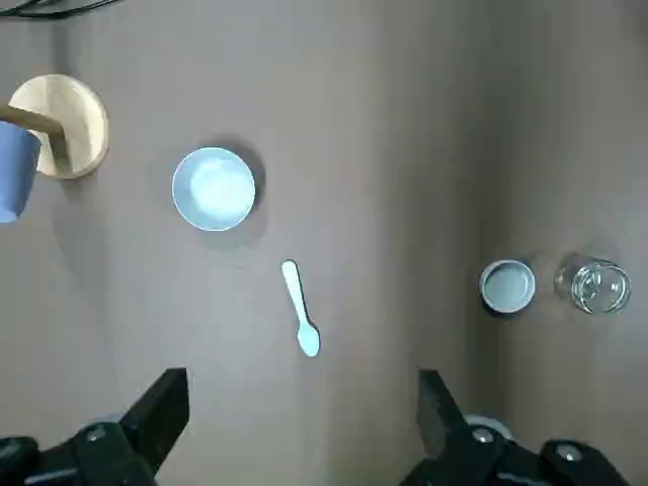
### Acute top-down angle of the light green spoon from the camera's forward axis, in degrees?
11

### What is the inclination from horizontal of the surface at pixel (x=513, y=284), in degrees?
4

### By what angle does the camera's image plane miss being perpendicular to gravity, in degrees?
8

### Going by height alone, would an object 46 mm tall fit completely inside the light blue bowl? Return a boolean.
False

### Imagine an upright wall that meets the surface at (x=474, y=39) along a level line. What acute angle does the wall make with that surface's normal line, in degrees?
0

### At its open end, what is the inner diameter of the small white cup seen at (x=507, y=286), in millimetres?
75

